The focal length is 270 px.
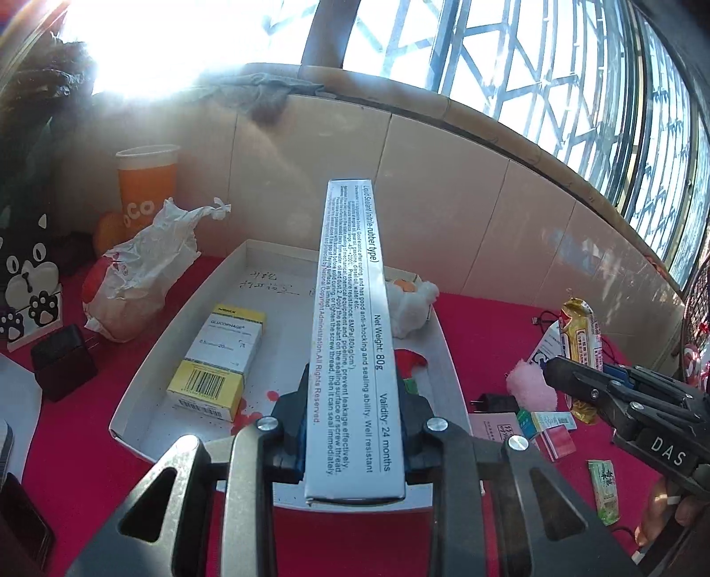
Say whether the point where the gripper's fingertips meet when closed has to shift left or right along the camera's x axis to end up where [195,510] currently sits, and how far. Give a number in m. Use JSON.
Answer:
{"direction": "left", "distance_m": 0.041}

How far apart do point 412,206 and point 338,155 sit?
125 millimetres

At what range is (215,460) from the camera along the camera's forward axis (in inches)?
2.64

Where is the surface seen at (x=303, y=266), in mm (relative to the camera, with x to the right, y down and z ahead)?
(-67, -47, 374)

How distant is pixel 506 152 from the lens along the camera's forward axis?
14.20 inches

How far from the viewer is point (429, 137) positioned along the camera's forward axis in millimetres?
312

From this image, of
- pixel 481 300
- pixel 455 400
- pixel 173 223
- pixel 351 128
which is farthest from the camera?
pixel 481 300

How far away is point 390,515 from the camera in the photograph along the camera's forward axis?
5.88 inches

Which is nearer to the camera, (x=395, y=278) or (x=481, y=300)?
(x=395, y=278)

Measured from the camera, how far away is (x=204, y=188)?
318mm

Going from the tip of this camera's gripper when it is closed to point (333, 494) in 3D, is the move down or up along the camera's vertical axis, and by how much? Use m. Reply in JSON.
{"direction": "down", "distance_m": 0.019}

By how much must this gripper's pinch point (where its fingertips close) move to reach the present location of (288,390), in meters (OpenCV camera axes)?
(-0.055, 0.043, 0.093)

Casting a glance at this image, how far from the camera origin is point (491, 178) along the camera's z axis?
34.8 cm

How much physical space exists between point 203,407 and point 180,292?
0.181 meters

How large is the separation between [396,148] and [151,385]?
37.7 cm

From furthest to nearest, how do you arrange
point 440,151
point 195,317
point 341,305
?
point 440,151 → point 195,317 → point 341,305

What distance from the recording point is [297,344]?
0.272 metres

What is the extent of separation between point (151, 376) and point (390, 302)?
9.53 inches

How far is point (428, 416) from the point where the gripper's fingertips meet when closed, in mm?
52

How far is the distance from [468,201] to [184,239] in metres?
0.373

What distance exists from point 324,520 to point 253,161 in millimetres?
387

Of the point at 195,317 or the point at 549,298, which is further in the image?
the point at 549,298

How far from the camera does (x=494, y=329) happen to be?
38.4 centimetres

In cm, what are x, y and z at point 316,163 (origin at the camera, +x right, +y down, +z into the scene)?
(-4.6, -17.8, 32.2)

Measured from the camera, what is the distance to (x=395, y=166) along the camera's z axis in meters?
0.333

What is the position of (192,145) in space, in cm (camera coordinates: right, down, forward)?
(-21.6, -21.0, 28.0)

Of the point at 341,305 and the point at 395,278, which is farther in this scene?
the point at 395,278
